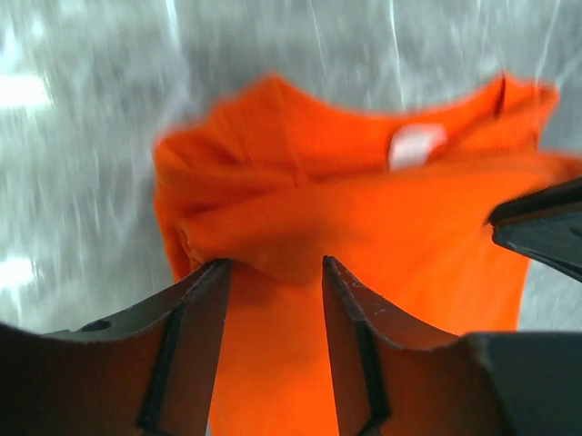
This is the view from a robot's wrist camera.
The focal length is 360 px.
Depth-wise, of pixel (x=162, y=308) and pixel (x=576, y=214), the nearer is pixel (x=162, y=308).
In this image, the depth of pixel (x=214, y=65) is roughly 15 cm.
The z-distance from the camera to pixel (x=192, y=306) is 9 cm.
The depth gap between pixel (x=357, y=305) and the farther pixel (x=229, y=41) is 6 cm.
